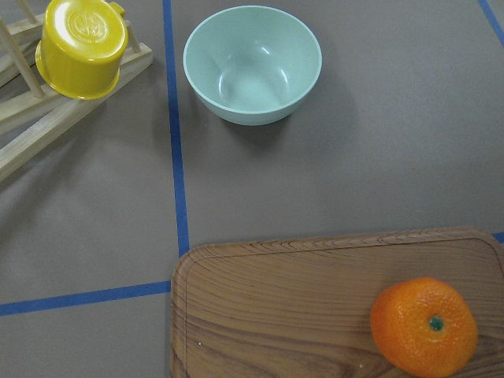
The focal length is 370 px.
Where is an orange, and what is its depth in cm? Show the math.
Position in the image: (423, 326)
Edges: (379, 351), (469, 307)
Size in the image = sqrt((469 - 379)^2 + (351 - 307)^2) = 100 px
True size ≈ 7.2 cm
Distance from the camera = focal length * true size / size in the image = 370 * 7.2 / 100 = 26.6 cm
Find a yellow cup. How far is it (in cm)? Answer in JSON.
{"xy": [79, 48], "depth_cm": 29.9}
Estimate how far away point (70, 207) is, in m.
0.35
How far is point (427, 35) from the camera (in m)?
0.44
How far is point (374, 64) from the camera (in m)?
0.42
